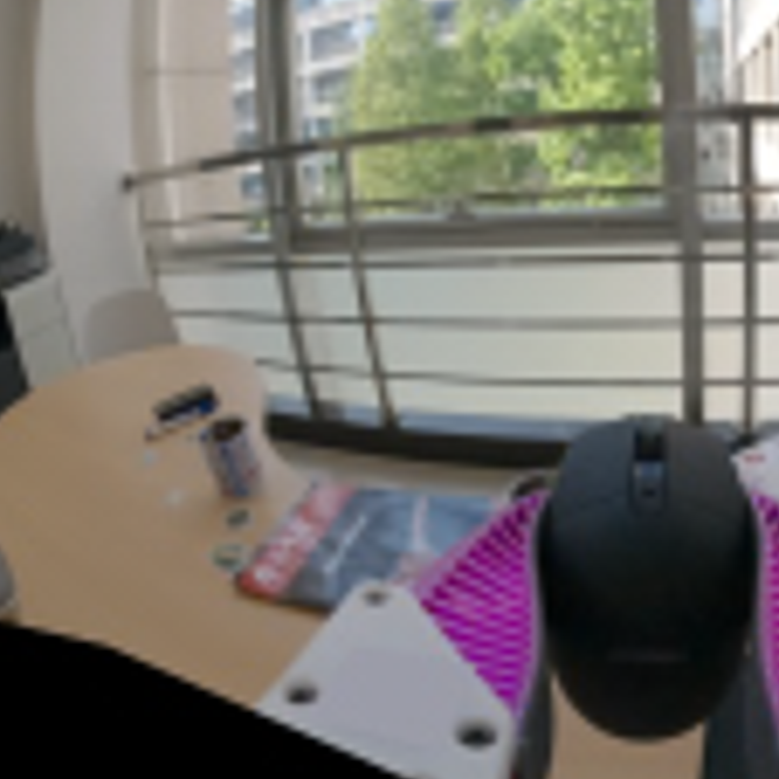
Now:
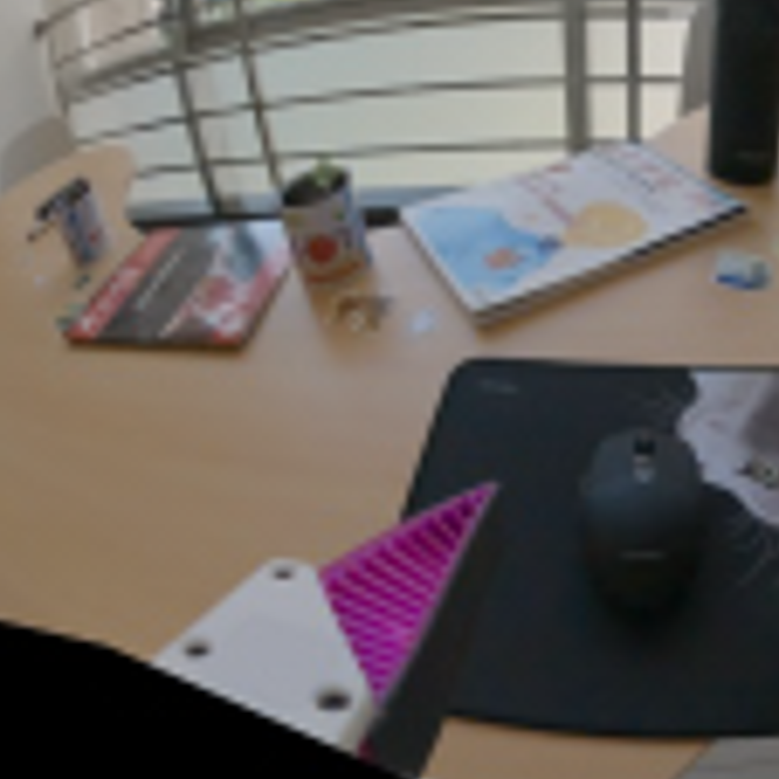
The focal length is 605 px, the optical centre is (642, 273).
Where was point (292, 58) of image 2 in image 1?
[407, 278]
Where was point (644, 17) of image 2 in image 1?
[761, 259]
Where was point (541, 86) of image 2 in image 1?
[658, 327]
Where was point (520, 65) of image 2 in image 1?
[638, 306]
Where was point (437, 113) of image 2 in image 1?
[554, 348]
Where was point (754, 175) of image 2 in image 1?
out of view
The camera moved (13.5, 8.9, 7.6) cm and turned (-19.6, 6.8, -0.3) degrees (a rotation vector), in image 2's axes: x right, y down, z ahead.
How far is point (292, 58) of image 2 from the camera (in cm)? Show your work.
Match in image 1: (407, 278)
Lens distortion: too large to triangulate
Estimated depth ≈ 165.6 cm
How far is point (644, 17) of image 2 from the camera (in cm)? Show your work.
Match in image 1: (761, 259)
Lens distortion: too large to triangulate
Estimated depth ≈ 162.1 cm
